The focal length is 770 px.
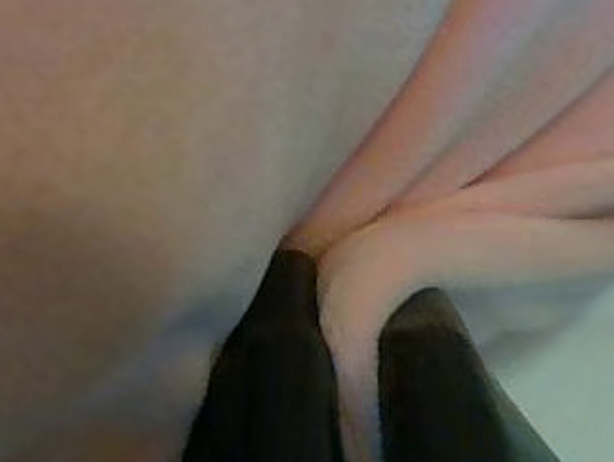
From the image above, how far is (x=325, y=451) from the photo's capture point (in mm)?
66

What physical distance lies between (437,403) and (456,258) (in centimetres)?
2.5

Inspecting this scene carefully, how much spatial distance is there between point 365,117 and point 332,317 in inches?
0.88

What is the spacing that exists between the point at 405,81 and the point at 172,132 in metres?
0.034

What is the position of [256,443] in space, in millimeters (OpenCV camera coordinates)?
(-4, 18, 64)

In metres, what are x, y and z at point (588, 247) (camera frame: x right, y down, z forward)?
(0.039, 0.002, 0.109)

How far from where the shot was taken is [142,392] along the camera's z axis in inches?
2.69

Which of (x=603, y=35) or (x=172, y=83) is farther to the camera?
(x=603, y=35)

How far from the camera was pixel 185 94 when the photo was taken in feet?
0.195

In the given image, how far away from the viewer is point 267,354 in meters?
0.070

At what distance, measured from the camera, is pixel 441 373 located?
70 mm

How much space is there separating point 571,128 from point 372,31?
0.133 feet

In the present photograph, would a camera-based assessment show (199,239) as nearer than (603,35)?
Yes

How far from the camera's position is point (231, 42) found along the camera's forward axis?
0.200ft

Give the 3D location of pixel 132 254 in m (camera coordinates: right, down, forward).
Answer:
(-0.014, 0.002, 0.063)

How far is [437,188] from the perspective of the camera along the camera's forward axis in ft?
0.312

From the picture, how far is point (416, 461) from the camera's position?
0.066 metres

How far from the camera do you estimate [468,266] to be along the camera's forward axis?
90mm
